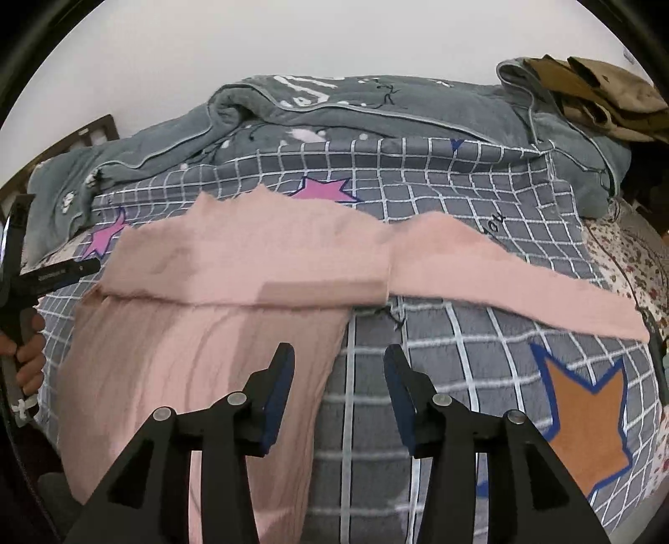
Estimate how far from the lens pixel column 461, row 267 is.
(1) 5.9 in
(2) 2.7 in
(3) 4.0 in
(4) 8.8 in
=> (4) 8.8 in
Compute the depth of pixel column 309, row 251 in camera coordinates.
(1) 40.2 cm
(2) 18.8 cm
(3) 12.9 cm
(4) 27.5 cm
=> (4) 27.5 cm
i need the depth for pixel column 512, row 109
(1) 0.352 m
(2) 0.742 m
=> (1) 0.352 m
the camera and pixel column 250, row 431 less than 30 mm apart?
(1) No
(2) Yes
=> (1) No
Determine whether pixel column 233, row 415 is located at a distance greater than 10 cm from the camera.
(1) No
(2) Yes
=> (1) No
